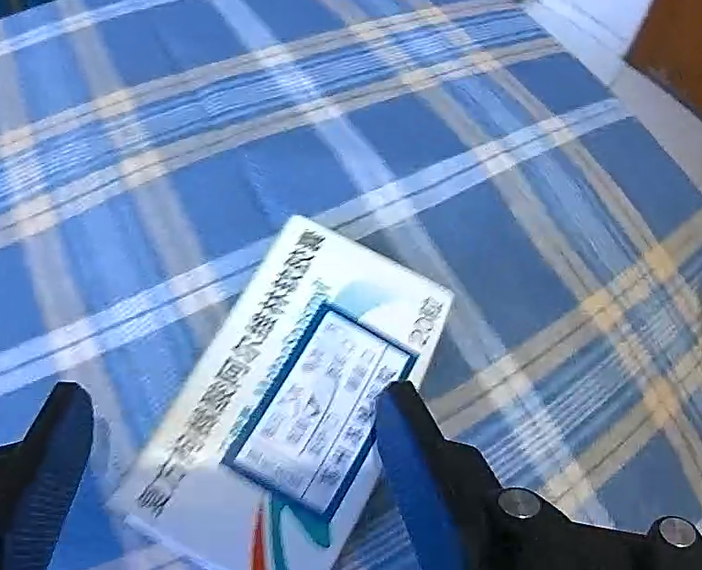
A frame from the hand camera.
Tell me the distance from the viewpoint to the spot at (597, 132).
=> 22.3 centimetres
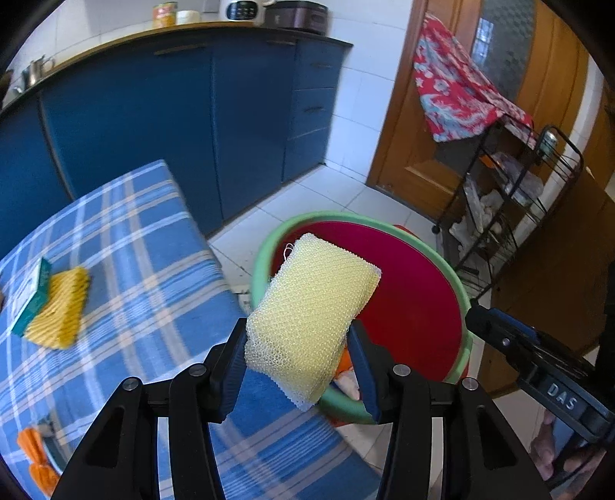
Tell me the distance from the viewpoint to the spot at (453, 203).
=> 101.4 centimetres
